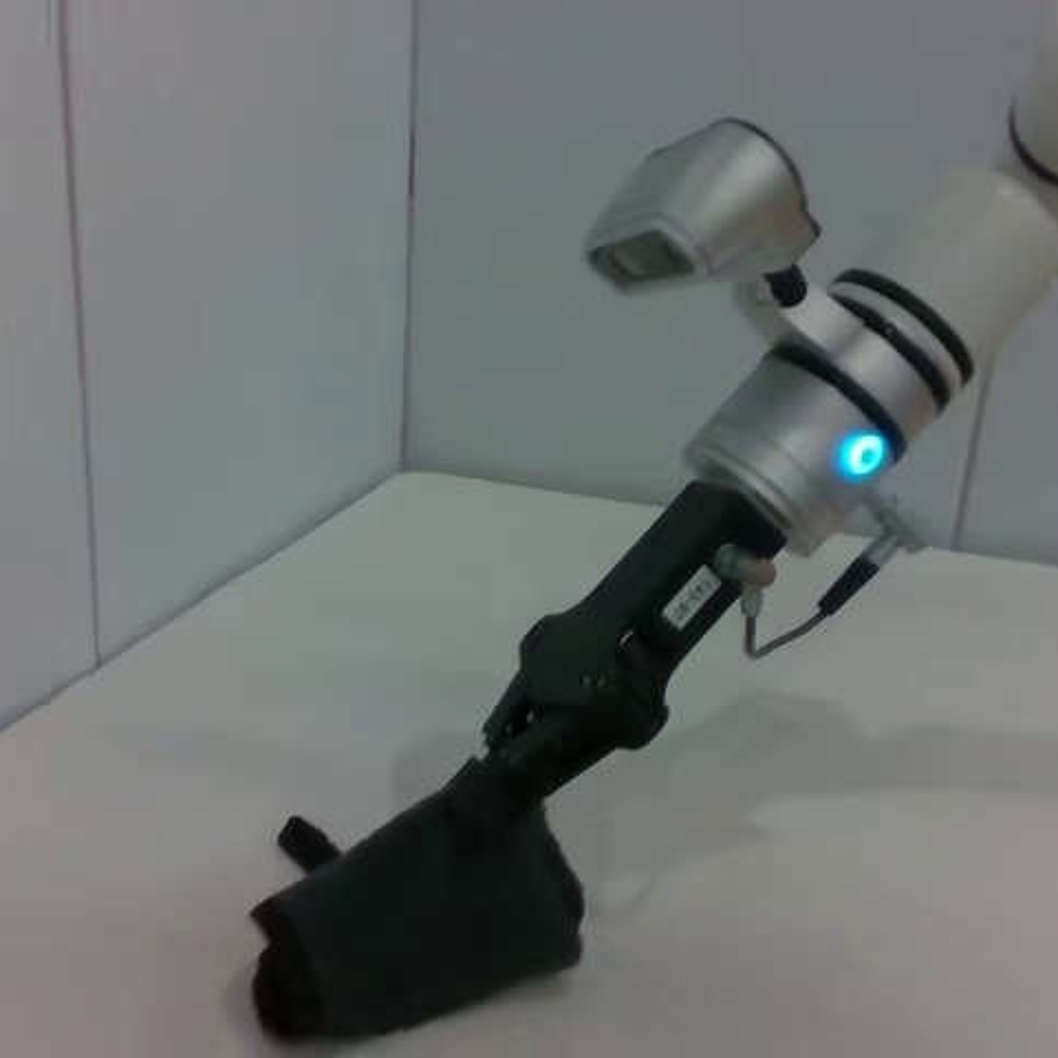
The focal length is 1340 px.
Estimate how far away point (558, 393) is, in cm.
95.2
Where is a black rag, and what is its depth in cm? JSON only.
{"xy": [452, 909], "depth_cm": 44.0}
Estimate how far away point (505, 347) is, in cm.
95.4
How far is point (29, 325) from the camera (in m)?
0.58
